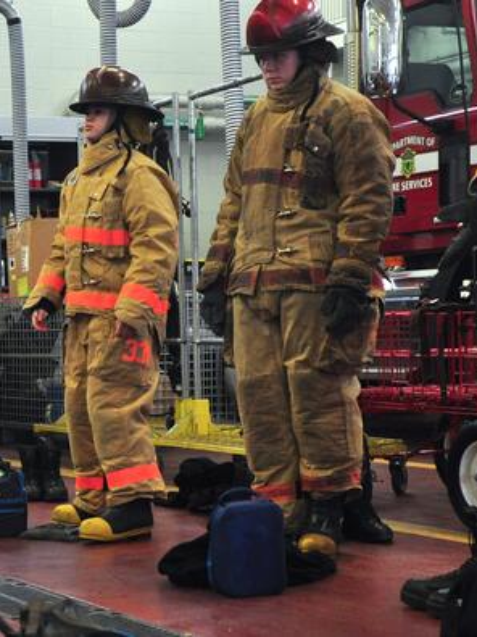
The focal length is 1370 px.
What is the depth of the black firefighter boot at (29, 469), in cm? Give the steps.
Edge pixels: (28, 443), (35, 502)
True size ≈ 29.0 cm
Apparent size = √((35 - 28)² + (502 - 443)²) = 59 px
Distance = focal length × true size / apparent size = 1370 × 29.0 / 59 = 673.4 cm
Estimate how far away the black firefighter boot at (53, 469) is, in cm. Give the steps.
Edge pixels: (50, 437), (56, 502)
True size ≈ 32.3 cm
Apparent size = √((56 - 50)² + (502 - 437)²) = 65 px
Distance = focal length × true size / apparent size = 1370 × 32.3 / 65 = 680.8 cm
